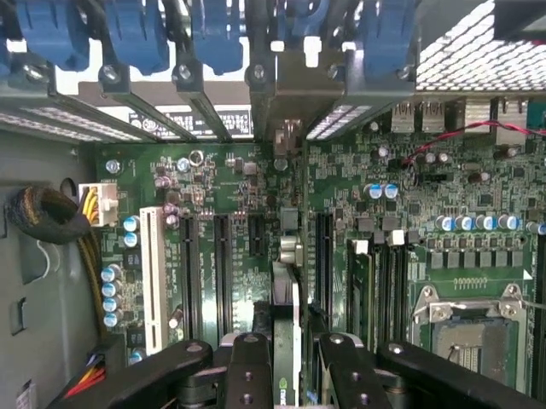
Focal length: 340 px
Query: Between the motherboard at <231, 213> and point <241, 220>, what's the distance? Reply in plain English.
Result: It's about 0.7 centimetres.
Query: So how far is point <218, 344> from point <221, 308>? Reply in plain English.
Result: Just about 2.3 centimetres.
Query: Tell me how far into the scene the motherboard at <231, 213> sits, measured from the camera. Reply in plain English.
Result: Roughly 20.4 centimetres from the viewpoint.
